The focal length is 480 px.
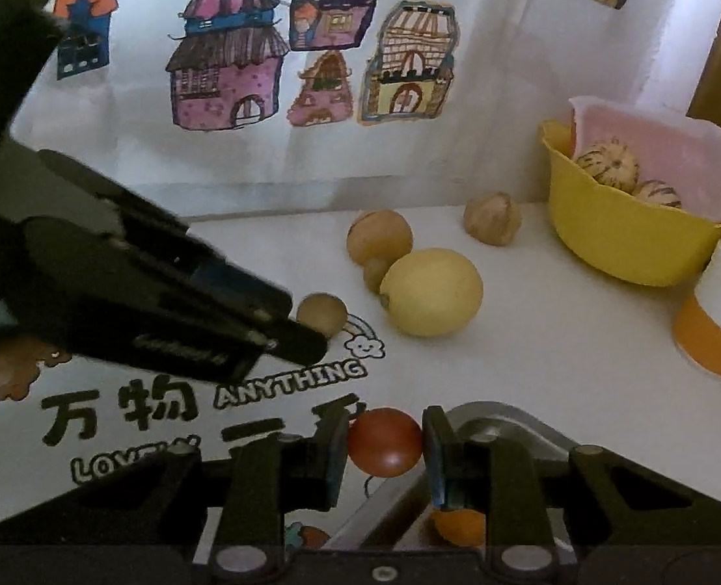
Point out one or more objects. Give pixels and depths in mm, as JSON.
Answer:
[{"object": "orange fruit", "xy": [457, 527], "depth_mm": 186}, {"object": "small red tomato", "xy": [384, 442], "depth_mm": 137}, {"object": "metal tray", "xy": [486, 423], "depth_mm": 243}]

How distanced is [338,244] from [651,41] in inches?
16.60

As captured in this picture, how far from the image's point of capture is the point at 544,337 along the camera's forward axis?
325 mm

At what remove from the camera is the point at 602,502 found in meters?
0.065

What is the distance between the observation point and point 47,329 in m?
0.108

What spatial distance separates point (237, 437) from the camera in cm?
22.3

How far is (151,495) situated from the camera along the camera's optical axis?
70 mm

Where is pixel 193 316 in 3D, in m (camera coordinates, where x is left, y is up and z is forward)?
(0.049, -0.007, 0.138)

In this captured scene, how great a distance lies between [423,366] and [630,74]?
41.8 cm

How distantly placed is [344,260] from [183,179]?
130 millimetres

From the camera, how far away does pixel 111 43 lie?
247mm

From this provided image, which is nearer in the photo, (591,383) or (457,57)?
(591,383)

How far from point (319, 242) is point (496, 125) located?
0.201 meters

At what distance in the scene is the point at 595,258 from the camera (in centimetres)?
38.5

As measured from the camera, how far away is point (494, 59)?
0.369 metres

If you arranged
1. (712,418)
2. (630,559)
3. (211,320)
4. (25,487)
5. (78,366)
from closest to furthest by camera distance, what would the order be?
1. (630,559)
2. (211,320)
3. (25,487)
4. (78,366)
5. (712,418)

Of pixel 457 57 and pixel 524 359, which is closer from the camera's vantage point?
pixel 524 359

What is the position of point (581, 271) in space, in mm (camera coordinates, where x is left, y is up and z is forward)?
(-196, 19, 402)
